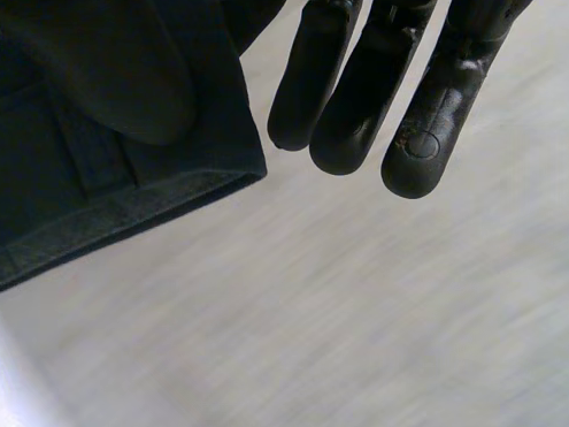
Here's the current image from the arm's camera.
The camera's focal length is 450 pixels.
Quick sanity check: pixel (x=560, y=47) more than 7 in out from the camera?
yep
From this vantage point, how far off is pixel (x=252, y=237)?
roughly 0.427 m
